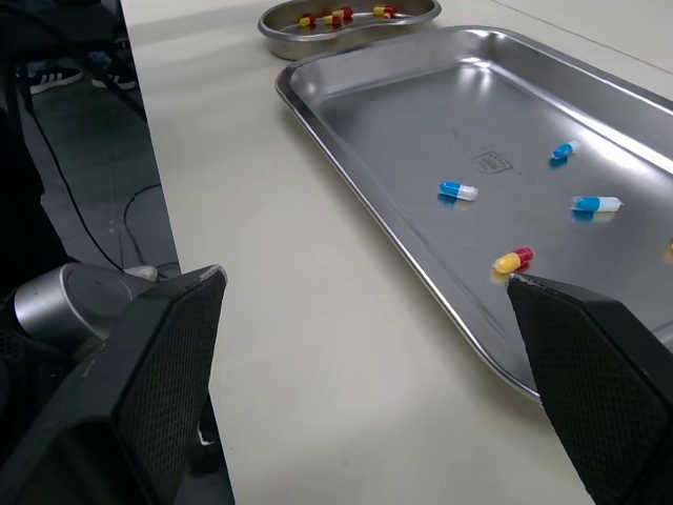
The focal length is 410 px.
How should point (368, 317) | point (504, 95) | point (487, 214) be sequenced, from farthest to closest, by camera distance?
point (504, 95) > point (487, 214) > point (368, 317)

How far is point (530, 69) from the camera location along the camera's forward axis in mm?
327

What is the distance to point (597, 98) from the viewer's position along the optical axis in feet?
0.931

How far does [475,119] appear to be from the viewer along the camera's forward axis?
0.973 ft

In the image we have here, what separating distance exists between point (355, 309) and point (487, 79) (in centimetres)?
25.1

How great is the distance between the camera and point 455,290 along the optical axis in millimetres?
165

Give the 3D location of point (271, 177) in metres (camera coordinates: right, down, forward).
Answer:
(-0.042, -0.049, 0.262)

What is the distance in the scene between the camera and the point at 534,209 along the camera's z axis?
0.754 feet

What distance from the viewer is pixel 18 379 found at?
0.255 meters

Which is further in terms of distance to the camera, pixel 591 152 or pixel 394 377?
pixel 591 152

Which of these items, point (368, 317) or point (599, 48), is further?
point (599, 48)

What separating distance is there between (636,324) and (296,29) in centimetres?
43.7

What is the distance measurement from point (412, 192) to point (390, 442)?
143 mm

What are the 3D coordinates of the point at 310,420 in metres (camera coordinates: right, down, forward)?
(-0.010, 0.064, 0.158)

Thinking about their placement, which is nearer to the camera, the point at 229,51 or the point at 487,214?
the point at 487,214

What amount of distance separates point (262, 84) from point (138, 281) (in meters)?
0.227

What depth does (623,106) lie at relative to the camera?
0.883 feet

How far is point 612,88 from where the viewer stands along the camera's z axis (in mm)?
272

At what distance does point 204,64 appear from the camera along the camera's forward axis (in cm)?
38.3

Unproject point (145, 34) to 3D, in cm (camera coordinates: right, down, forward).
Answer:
(-21.0, -24.1, 44.6)

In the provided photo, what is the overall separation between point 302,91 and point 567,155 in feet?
0.615

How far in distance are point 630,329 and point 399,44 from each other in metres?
0.321

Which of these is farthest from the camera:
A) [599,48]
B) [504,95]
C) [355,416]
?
[599,48]
